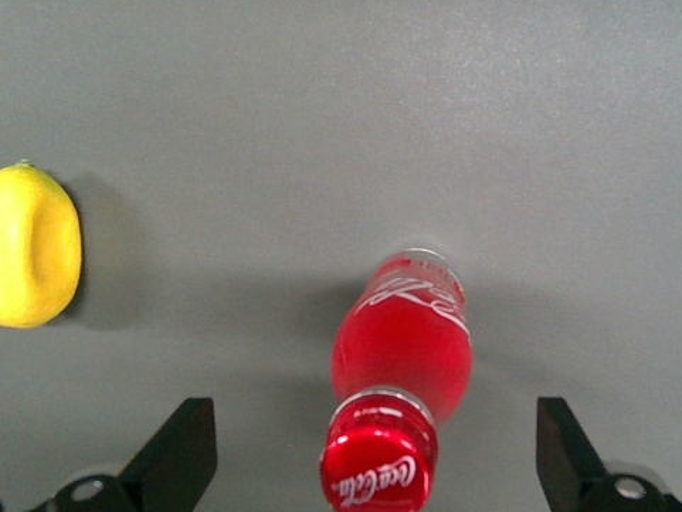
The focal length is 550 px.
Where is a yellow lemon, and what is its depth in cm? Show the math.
Position in the image: (13, 244)
Endpoints: (17, 163), (17, 328)
Size in pixels = 328 - 163 = 165 px
Physical size: about 8.4 cm
Distance = focal length * physical size / size in pixels = 550 * 8.4 / 165 = 28.0 cm
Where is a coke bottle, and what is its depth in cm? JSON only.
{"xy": [401, 370], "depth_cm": 15.5}
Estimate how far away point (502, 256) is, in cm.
29.3
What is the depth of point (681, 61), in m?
0.277
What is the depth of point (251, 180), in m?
0.297
